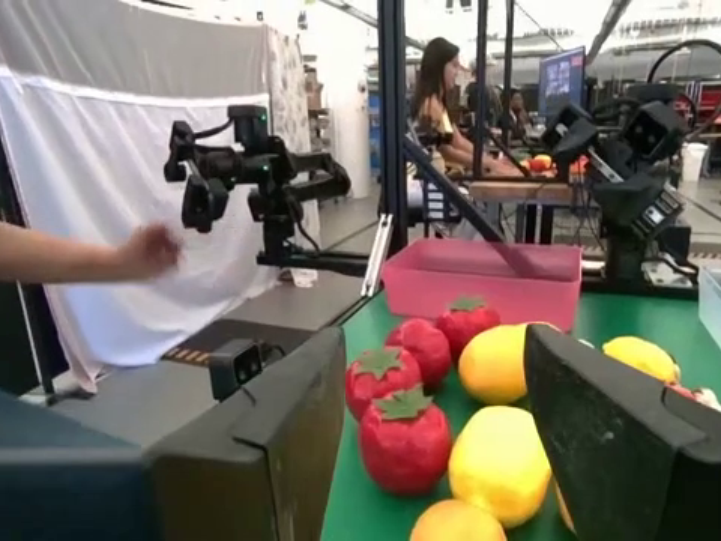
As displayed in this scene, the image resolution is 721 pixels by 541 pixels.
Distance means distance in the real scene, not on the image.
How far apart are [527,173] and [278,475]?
7.647 ft

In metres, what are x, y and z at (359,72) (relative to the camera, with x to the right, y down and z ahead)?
(-0.004, -1.890, 4.687)

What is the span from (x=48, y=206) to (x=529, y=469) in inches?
85.59

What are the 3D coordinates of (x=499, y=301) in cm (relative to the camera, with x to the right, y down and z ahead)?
(17.3, 3.8, 60.0)

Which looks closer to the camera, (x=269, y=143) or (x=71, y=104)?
(x=269, y=143)

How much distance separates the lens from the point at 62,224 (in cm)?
202.2

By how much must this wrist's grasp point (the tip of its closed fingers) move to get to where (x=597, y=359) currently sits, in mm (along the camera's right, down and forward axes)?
(26, -3, -25)

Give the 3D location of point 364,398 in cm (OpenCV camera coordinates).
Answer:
(0.3, 10.5, 39.9)

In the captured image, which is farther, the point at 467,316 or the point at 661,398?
the point at 467,316

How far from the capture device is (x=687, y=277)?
70.5cm

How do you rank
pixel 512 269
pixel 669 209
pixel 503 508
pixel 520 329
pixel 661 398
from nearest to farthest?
pixel 661 398 → pixel 503 508 → pixel 520 329 → pixel 669 209 → pixel 512 269

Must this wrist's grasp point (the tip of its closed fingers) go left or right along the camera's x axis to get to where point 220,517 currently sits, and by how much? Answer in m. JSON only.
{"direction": "left", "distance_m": 0.028}

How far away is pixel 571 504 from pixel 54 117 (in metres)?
2.349

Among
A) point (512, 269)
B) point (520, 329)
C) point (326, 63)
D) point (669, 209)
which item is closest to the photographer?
point (520, 329)

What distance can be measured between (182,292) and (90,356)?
601 millimetres

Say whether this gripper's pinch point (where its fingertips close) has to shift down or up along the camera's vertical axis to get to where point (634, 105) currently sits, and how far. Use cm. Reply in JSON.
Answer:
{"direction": "up", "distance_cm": 22.0}

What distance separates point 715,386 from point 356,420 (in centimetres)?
35.6

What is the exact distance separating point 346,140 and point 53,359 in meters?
3.398

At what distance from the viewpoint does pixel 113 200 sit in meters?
2.224

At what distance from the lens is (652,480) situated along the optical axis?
2.42 inches

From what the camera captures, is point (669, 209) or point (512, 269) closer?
point (669, 209)

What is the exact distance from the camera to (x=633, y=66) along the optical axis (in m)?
4.420

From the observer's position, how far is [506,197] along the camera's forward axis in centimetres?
212.5

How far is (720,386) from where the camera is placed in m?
0.462

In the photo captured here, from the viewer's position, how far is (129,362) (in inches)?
94.95

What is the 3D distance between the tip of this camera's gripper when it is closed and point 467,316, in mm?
404

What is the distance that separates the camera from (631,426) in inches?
2.57
